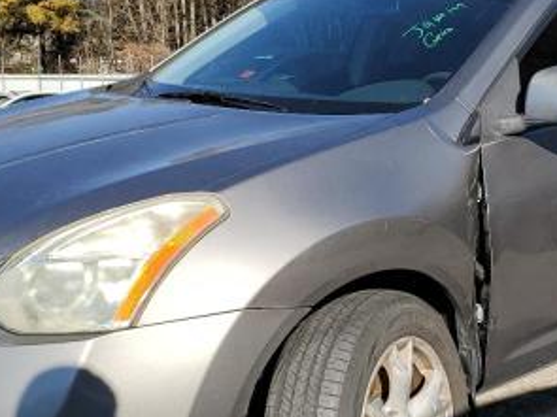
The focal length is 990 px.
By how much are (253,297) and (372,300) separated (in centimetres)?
41

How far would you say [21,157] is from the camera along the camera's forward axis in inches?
107

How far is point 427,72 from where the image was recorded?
3026 millimetres

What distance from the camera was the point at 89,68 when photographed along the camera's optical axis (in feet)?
172

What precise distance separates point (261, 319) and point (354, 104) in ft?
2.99

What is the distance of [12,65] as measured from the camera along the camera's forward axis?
55.4 metres

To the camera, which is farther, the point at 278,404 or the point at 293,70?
the point at 293,70

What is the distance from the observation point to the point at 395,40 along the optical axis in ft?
10.7

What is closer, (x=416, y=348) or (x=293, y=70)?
(x=416, y=348)

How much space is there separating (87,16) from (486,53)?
51116 mm

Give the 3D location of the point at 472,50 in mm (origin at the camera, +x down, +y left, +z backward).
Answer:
(-482, -593, -3006)

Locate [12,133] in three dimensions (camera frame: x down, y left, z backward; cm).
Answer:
(-23, 80, -305)

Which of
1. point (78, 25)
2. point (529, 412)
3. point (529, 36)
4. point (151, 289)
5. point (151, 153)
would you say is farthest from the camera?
point (78, 25)

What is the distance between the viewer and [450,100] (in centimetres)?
282

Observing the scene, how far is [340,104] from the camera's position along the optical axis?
9.65 ft

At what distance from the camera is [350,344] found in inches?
93.8

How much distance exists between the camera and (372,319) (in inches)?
96.8

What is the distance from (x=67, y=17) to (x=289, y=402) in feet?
167

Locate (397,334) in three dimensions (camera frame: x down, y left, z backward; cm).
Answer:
(33, -31, -251)

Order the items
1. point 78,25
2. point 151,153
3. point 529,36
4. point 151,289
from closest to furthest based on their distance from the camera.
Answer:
point 151,289 < point 151,153 < point 529,36 < point 78,25

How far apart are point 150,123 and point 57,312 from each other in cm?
90

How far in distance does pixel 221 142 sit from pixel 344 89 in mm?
623
